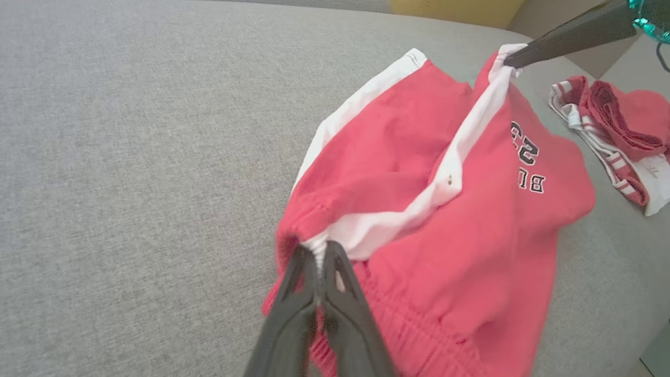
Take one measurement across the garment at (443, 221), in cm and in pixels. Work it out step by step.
Actual span ~ 16.2 cm
Endpoints: (301, 168), (555, 263)
Span in the image = sqrt((555 - 301)**2 + (263 - 168)**2) = 271 px
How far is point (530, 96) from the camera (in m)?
0.366
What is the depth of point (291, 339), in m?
0.067
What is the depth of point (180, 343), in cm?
13.5
